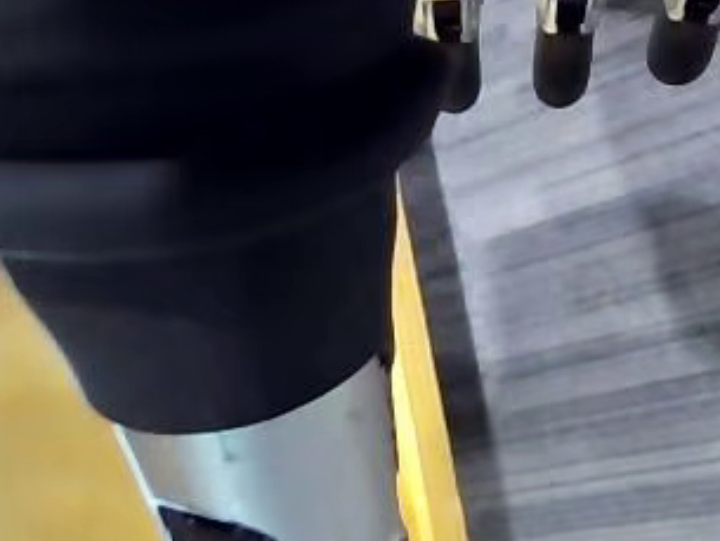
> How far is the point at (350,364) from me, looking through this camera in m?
0.068
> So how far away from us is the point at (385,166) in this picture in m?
0.061
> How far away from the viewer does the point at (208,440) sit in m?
0.065
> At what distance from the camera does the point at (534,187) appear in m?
0.642
